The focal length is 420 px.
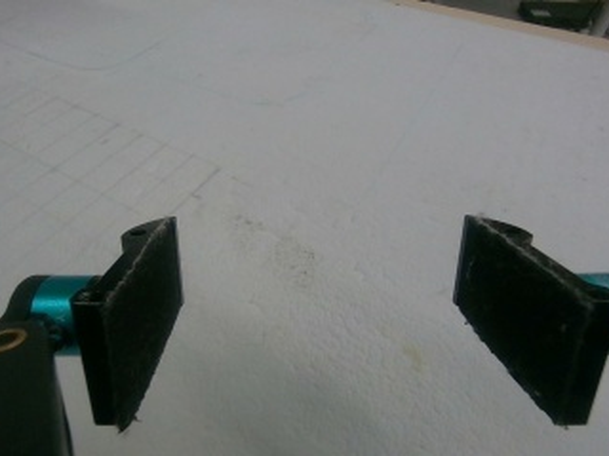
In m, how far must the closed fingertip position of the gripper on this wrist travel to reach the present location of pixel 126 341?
0.054

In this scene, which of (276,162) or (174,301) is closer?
(174,301)

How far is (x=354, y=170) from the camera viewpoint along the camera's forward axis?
22.3cm

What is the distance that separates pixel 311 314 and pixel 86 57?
263 mm

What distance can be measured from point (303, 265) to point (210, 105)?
5.33 inches

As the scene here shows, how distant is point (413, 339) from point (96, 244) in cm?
14.3

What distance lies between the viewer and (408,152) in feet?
0.770

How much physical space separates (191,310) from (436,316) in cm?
9.8

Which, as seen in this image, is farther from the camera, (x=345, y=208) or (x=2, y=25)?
(x=2, y=25)

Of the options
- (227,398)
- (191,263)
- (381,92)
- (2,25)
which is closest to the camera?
(227,398)

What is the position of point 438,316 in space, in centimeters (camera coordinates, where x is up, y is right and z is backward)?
(-3.5, 5.3, -16.8)

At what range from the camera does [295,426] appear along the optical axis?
0.137 metres

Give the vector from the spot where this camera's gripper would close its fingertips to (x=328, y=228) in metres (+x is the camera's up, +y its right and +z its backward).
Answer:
(0.006, 0.010, -0.082)

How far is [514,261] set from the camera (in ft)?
0.275

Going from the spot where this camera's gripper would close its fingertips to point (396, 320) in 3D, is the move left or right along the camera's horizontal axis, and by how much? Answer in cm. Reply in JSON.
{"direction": "right", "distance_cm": 3.5}

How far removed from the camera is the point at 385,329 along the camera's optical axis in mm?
163

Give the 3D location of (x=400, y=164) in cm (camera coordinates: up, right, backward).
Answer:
(3.5, 5.1, -22.8)

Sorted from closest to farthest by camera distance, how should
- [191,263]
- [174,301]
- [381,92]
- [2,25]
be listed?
[174,301]
[191,263]
[381,92]
[2,25]

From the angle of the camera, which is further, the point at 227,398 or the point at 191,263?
the point at 191,263

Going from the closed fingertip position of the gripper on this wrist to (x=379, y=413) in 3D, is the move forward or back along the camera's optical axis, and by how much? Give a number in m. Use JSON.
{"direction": "forward", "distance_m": 0.029}

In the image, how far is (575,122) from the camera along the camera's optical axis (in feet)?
0.854

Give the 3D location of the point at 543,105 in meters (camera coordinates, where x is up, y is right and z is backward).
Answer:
(0.078, 0.151, -0.272)

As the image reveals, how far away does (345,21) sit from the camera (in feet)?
1.130

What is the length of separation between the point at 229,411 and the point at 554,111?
261mm

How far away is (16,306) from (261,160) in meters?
0.165

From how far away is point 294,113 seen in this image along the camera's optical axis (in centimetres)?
25.6

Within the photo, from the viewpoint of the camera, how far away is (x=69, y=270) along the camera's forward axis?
172 millimetres
